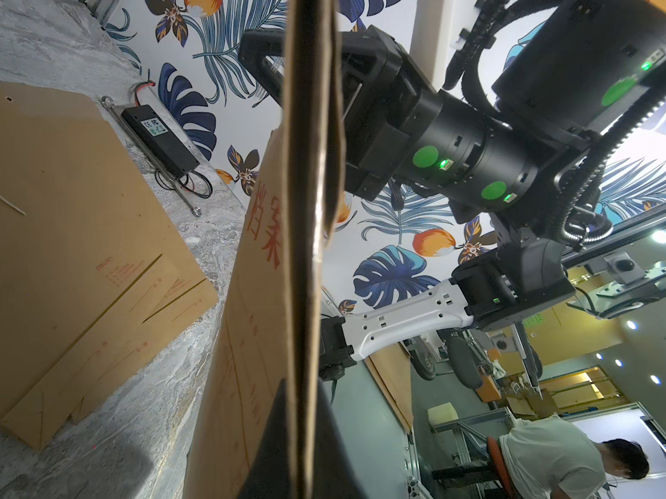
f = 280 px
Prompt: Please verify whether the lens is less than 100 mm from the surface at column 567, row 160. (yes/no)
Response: No

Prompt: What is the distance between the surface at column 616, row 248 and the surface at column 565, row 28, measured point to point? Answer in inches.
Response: Best guess: 27.0 in.

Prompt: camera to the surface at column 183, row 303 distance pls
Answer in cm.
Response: About 41.3 cm from the camera.

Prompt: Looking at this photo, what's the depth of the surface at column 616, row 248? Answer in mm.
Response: Close to 661 mm.

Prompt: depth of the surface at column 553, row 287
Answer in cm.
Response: Its depth is about 38.6 cm.

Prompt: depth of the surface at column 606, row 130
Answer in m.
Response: Maybe 0.191 m.

